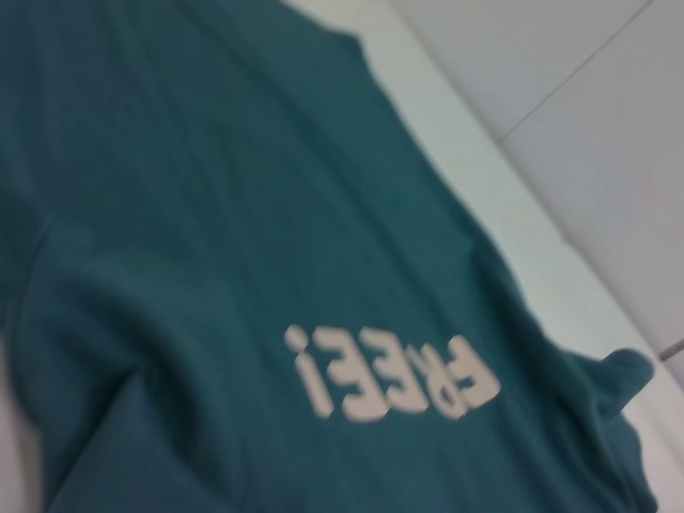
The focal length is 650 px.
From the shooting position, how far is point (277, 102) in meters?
0.509

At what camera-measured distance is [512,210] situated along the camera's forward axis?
2.607 feet

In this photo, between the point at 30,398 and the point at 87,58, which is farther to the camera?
the point at 87,58

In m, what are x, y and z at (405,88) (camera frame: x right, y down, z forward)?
(0.090, -0.220, 0.830)

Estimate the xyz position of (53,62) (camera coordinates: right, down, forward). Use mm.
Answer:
(-146, -104, 343)

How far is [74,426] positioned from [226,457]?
0.177ft

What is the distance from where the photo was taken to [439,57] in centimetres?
106.7

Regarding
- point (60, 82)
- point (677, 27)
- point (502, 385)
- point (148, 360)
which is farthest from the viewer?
point (677, 27)

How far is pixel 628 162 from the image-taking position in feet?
2.818

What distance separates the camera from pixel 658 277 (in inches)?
32.41

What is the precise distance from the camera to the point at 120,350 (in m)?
0.225

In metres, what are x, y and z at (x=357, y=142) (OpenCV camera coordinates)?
(0.020, -0.103, 0.564)

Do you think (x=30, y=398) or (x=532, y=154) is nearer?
(x=30, y=398)

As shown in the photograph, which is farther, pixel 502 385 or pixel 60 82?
pixel 502 385

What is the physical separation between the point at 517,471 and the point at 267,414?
0.592 ft

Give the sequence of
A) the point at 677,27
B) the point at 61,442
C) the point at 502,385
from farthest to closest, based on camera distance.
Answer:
the point at 677,27, the point at 502,385, the point at 61,442

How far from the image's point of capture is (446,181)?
689mm

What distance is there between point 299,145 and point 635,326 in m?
0.560

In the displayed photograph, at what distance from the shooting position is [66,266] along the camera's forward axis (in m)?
0.241

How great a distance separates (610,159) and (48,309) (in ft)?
2.670

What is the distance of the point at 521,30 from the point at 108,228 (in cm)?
85.8

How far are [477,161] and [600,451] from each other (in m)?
0.482

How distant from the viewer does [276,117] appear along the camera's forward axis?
0.488 m
